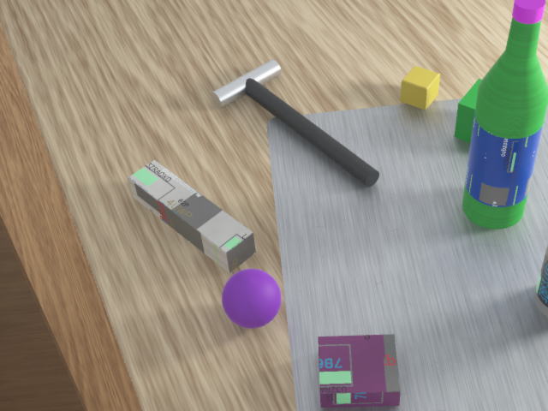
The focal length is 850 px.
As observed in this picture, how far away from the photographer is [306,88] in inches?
49.11

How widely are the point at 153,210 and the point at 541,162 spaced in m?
0.509

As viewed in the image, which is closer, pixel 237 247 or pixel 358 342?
pixel 358 342

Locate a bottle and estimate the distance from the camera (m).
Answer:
(508,126), 0.918 m

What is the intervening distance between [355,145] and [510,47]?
321 millimetres

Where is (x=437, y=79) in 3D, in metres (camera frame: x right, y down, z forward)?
(0.230, -0.177, 1.189)

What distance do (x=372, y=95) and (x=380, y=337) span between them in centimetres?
43.9

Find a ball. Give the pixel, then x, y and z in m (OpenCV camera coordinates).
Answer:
(251,298), at (-0.025, 0.100, 0.917)

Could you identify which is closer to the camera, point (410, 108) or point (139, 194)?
point (139, 194)

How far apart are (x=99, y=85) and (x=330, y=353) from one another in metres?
0.607

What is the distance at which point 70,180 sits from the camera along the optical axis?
3.766 ft

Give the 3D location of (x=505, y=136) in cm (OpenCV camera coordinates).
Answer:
(25.3, -7.5, 92.9)

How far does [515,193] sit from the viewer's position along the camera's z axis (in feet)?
3.265

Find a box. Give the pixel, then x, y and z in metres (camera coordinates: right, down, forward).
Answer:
(193, 216), at (-0.099, 0.013, 1.034)

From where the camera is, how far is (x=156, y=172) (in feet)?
3.579

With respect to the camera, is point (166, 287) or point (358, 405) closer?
point (358, 405)

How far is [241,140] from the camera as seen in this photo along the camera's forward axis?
1179mm

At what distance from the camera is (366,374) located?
2.881 ft

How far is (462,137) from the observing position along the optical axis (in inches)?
45.13

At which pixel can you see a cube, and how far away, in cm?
(419, 87), 117.3 cm

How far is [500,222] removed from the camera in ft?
3.377
